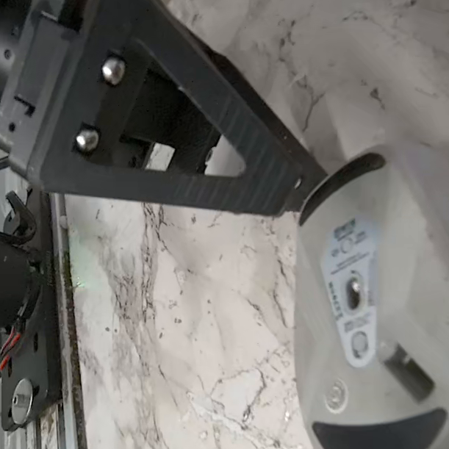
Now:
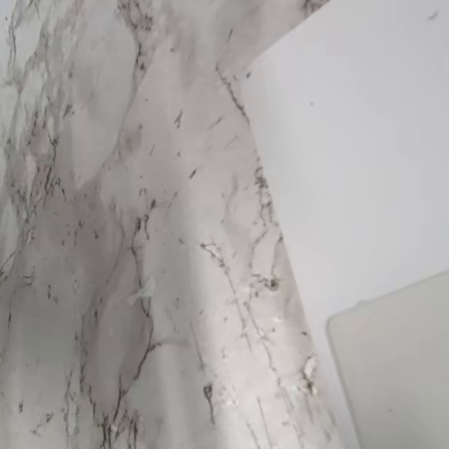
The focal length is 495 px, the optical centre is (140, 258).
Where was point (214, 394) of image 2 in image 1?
[380, 90]
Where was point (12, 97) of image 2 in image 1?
hidden
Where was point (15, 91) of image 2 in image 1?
hidden
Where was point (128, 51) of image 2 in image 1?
out of view
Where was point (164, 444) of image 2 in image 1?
[343, 147]
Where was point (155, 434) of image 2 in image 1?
[333, 147]
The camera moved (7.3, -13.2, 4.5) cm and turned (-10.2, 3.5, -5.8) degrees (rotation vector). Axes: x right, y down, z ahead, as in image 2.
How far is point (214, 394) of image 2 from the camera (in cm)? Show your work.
Same point in image 1: (380, 90)
Lens distortion: small, but non-square pixels can throw off triangulation
Depth by eye ~ 15.5 cm
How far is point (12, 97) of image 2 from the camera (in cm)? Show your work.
Same point in image 1: hidden, so can't triangulate
Depth by eye ~ 31.4 cm
